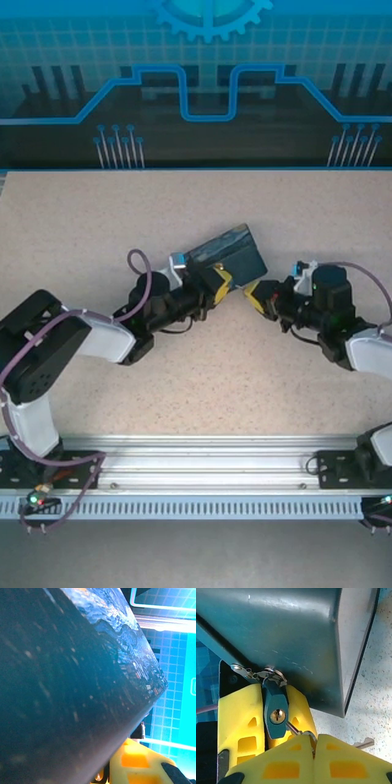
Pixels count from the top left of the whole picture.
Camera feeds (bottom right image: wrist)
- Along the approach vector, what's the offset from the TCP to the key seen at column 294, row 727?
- 3.1cm
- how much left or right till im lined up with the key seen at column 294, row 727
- left: 1.1cm
